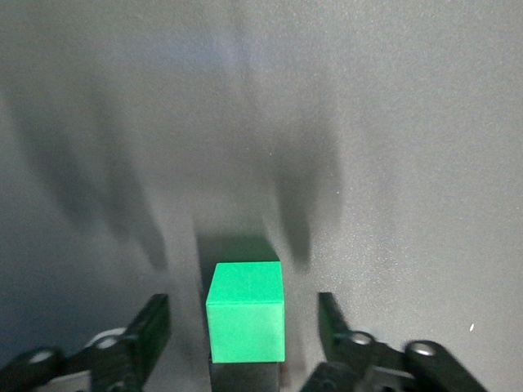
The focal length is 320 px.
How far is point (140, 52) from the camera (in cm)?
14.0
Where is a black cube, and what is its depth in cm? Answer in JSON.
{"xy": [243, 380], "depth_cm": 14.9}
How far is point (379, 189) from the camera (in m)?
0.157
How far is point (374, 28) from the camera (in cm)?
13.3
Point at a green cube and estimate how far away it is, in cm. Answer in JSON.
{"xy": [245, 309], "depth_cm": 13.3}
